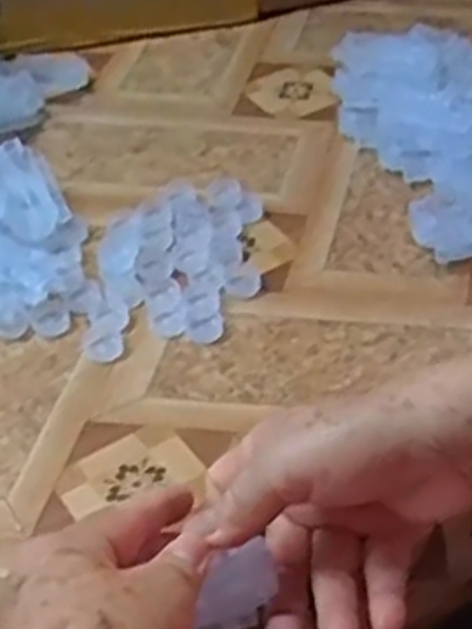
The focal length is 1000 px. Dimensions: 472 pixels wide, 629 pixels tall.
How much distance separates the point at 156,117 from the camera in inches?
28.71

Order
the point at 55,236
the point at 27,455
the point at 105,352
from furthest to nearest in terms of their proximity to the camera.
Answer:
1. the point at 55,236
2. the point at 105,352
3. the point at 27,455

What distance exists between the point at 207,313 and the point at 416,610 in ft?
0.66

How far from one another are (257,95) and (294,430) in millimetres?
439

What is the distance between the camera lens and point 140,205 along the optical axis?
0.64 m

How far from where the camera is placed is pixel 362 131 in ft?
2.30

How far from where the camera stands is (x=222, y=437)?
48.9 centimetres

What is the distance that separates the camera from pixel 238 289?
57.5 centimetres

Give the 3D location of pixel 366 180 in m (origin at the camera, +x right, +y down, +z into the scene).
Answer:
(0.086, -0.087, 0.666)

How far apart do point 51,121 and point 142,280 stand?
195mm

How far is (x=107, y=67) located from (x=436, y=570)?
1.573ft

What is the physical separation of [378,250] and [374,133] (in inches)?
4.67

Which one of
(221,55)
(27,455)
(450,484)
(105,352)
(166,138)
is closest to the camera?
(450,484)

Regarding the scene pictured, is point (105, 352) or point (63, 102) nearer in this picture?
point (105, 352)

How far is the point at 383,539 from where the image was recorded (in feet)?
1.29

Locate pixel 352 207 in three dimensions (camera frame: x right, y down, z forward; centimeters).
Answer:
(7.4, -6.7, 64.1)

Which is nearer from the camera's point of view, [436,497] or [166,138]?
[436,497]

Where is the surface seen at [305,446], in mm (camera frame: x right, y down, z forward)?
(25, 47, 354)

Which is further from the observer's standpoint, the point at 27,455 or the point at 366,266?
the point at 366,266

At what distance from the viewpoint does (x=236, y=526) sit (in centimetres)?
37.3

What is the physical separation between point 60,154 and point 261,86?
16.0 cm

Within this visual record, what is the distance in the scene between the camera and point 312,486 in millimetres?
354

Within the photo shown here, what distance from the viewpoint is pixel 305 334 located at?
1.794 ft
